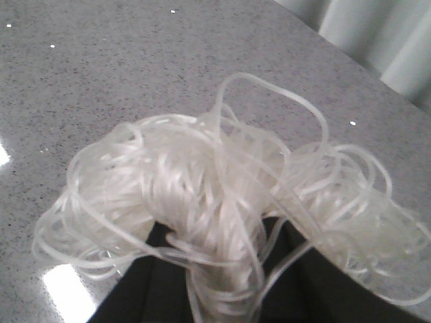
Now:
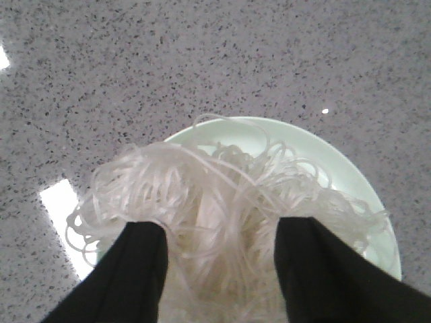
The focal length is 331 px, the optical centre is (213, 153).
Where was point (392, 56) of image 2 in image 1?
[268, 109]
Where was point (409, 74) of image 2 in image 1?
[279, 117]
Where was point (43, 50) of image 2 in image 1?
[72, 130]
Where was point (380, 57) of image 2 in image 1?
[261, 110]
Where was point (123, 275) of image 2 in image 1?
on the gripper
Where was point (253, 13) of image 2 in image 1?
[187, 96]
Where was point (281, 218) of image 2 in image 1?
on the gripper
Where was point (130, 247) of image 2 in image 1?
on the gripper
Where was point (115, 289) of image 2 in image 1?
on the gripper
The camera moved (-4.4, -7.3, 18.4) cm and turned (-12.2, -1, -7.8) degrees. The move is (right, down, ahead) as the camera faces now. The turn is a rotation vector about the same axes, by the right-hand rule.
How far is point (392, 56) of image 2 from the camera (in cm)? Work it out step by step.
Match in image 1: (268, 109)
Lens distortion: small
Without the rotation = (268, 109) rotated by (12.2, 1, 7.8) degrees = (288, 43)
Parallax in x = 288 - 392 = -104 px
Pixels from centre = 288 - 213 = 75 px
Depth = (focal length · move right - pixels from centre · move ahead) / parallax = (331 · (-4.4) - 75 · 18.4) / (-104) = (-1456.4 - 1380) / (-104) = -2836.4 / (-104) = 27.3 cm
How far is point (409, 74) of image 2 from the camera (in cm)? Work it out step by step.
Match in image 1: (279, 117)
Lens distortion: small
Without the rotation = (279, 117) rotated by (12.2, 1, 7.8) degrees = (298, 53)
Parallax in x = 298 - 409 = -111 px
Pixels from centre = 298 - 213 = 85 px
Depth = (focal length · move right - pixels from centre · move ahead) / parallax = (331 · (-4.4) - 85 · 18.4) / (-111) = (-1456.4 - 1564) / (-111) = -3020.4 / (-111) = 27.2 cm
